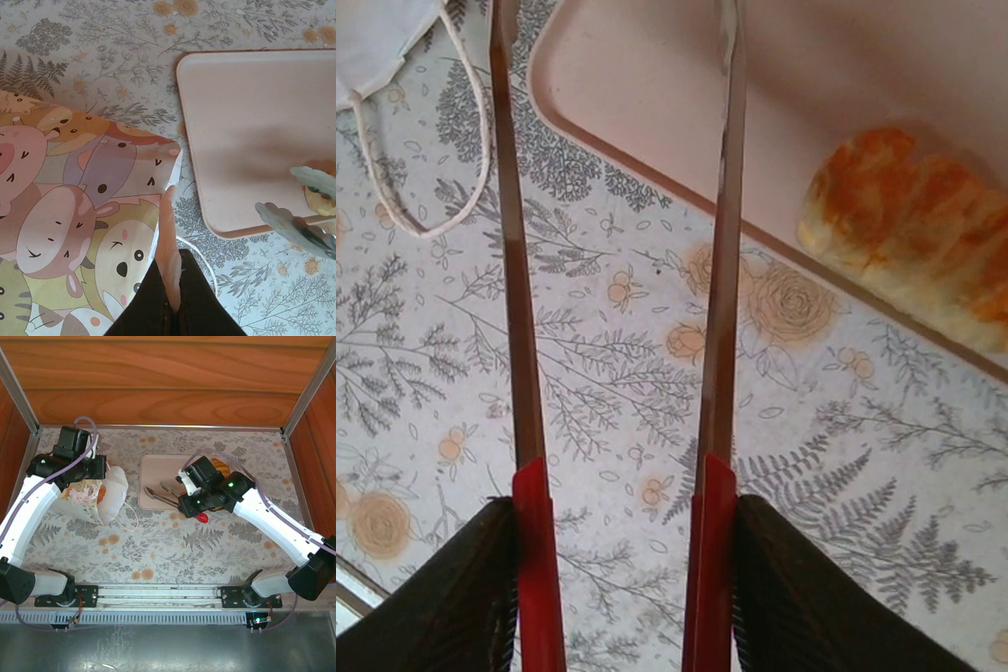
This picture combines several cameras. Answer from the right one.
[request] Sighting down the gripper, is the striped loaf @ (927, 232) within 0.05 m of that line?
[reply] No
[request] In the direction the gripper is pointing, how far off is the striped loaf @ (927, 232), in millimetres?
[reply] 141 mm
